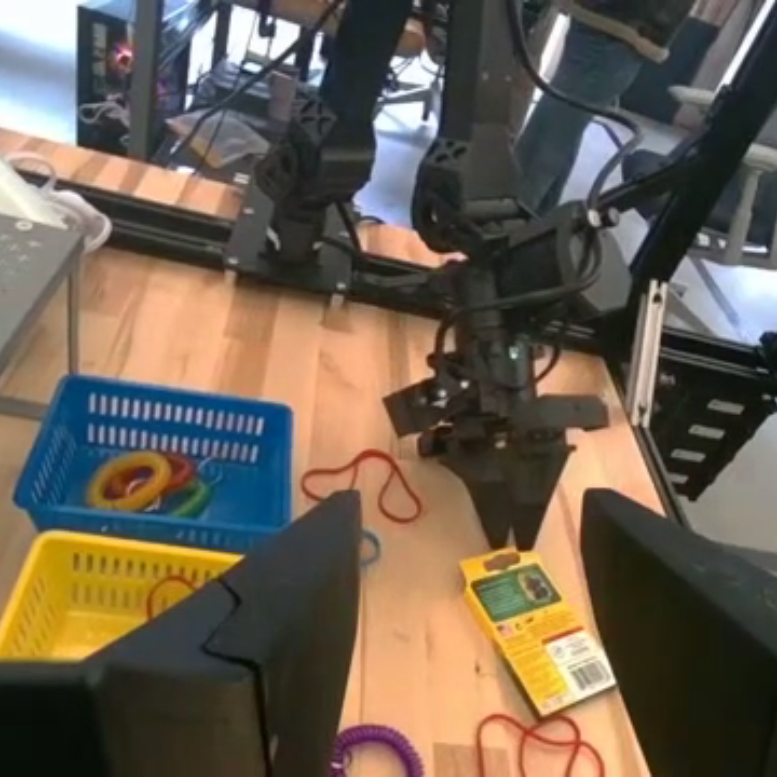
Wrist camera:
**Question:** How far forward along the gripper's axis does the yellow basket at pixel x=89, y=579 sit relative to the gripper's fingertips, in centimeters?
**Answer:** About 23.0 centimeters.

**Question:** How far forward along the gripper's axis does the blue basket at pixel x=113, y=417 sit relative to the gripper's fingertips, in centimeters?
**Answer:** About 34.7 centimeters.

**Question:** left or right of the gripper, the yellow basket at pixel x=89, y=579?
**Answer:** Left.

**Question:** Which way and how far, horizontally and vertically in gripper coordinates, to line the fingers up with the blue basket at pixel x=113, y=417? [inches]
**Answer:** Left 8.6 inches / down 4.8 inches.

